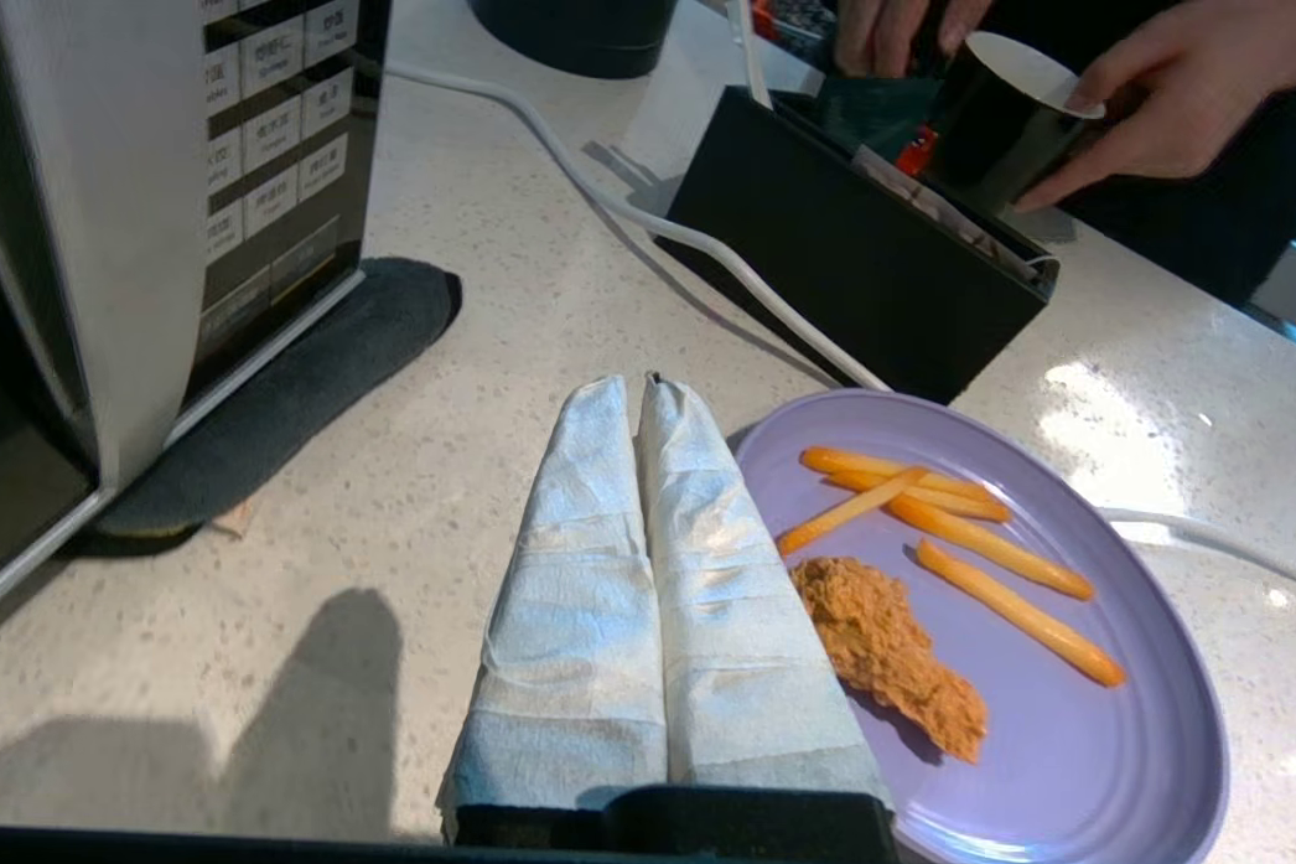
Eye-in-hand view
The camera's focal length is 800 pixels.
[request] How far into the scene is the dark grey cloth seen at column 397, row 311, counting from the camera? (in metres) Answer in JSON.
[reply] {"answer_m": 0.309}
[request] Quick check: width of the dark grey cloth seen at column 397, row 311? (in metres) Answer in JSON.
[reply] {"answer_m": 0.028}
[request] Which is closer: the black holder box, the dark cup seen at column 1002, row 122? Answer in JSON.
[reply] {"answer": "black holder box"}
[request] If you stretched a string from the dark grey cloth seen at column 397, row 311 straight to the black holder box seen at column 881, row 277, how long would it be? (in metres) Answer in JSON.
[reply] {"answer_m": 0.217}
